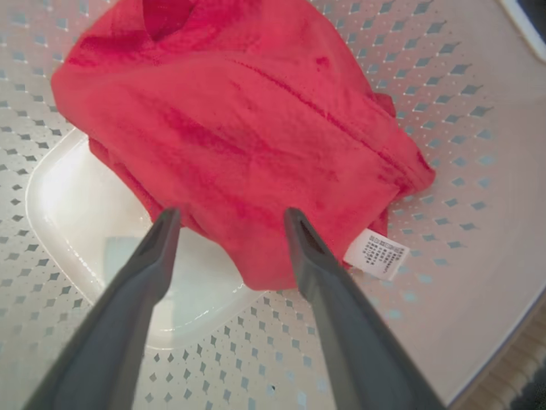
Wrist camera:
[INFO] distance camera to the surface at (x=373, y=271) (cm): 17.1
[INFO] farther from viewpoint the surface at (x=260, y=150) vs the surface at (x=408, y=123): surface at (x=408, y=123)
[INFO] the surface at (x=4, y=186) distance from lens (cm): 16.1
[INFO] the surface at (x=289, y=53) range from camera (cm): 14.1
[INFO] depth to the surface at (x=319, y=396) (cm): 13.2
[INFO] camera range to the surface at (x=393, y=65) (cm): 17.4
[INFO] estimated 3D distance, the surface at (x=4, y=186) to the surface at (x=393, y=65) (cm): 26.1
